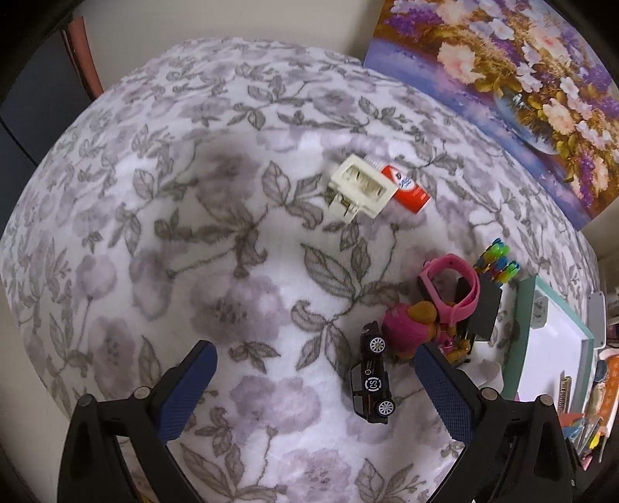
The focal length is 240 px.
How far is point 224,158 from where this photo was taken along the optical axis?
8.01 inches

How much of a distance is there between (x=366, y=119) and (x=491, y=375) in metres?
0.30

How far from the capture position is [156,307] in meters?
0.16

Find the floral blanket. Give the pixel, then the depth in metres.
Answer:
[193, 231], 0.180 metres

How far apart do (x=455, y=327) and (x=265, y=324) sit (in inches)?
5.84

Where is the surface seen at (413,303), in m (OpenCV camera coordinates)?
(0.083, 0.026, 0.185)

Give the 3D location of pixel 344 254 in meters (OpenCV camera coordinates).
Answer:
(0.025, -0.014, 0.190)

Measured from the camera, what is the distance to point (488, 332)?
16.0cm

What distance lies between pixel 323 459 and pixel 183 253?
20.0cm

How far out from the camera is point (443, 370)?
81 mm

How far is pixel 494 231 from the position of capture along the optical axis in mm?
216

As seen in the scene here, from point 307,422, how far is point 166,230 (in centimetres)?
19.5

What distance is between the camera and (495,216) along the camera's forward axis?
22.8cm

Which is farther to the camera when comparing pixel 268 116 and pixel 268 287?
pixel 268 116

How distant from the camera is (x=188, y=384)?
0.08 m

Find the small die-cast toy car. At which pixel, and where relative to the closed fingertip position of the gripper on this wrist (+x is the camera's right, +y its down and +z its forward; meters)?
(372, 377), offset (0.038, 0.033, 0.008)

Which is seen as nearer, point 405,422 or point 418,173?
point 405,422

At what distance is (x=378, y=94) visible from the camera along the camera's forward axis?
0.880 ft

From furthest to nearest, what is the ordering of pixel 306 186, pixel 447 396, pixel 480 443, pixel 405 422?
pixel 306 186 → pixel 405 422 → pixel 447 396 → pixel 480 443
